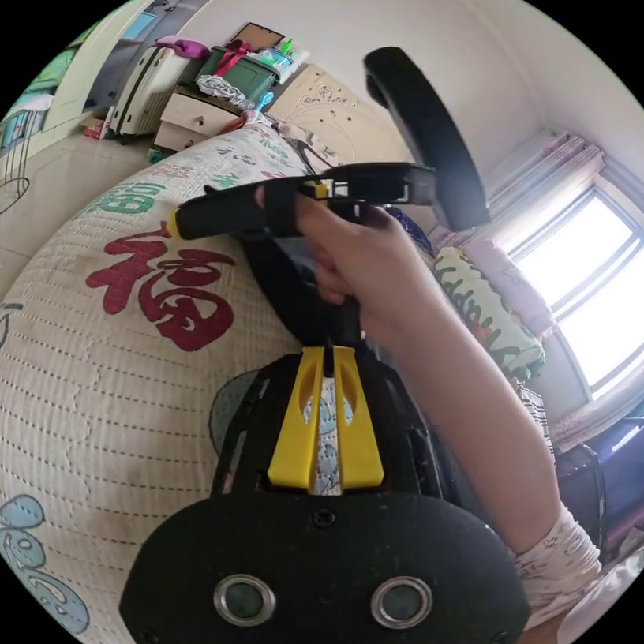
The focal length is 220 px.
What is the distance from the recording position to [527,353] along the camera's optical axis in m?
1.59

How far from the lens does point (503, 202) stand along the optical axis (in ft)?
9.07

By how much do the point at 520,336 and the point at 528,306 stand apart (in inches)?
15.72

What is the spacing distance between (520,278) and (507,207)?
176.2 centimetres

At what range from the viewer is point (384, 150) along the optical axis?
299.4 centimetres

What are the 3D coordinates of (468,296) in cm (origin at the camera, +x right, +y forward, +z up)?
(165.1, 219.3, 32.6)

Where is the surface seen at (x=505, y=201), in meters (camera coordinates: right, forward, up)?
(3.102, 2.726, 2.182)

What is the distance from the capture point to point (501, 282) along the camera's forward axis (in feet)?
6.92

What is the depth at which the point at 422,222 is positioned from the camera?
4060mm

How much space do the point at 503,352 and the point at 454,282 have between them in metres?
1.04

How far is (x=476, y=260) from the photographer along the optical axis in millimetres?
2499

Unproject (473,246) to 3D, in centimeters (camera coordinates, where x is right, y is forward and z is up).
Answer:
(210.9, 260.5, 111.2)

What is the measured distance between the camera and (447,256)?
261.0 centimetres

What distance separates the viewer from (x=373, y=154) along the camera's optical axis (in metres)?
3.01

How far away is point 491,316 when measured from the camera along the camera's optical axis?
76.26 inches
